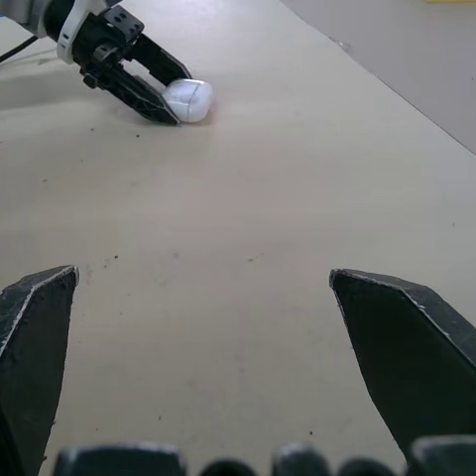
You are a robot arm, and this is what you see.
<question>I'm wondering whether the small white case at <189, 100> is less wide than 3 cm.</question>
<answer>nope</answer>
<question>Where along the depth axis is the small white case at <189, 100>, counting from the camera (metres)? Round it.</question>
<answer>0.33</answer>
